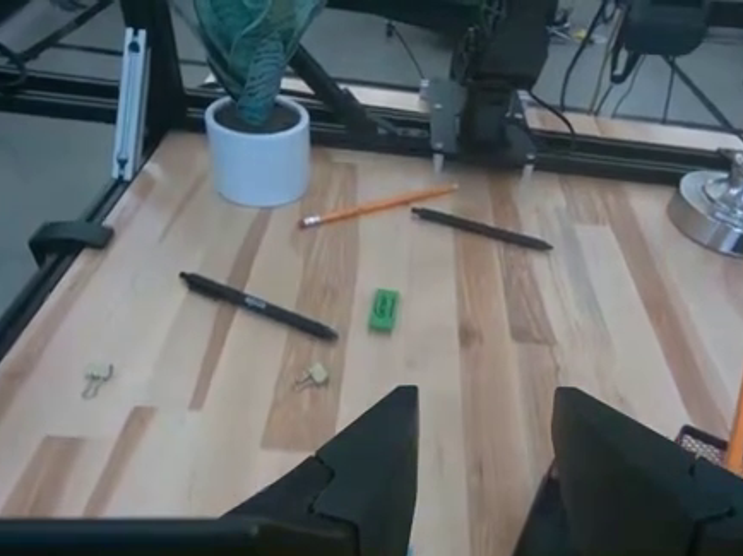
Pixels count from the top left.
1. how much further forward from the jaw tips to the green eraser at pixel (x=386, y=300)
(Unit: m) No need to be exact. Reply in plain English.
0.34 m from the fingertips.
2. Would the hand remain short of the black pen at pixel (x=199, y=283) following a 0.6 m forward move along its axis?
no
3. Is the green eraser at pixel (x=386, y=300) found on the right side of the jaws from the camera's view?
no
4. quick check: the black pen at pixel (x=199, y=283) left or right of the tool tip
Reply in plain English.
Left, judging by the image.
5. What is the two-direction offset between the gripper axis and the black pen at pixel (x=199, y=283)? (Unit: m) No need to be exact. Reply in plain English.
Shift 0.20 m left and 0.08 m down.
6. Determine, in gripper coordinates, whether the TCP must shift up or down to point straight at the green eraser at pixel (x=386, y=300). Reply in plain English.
You'd move down.
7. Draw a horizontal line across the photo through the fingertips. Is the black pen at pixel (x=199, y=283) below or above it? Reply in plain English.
In the photo, the black pen at pixel (x=199, y=283) is above the fingertips.
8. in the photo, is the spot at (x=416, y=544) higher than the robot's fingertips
No.
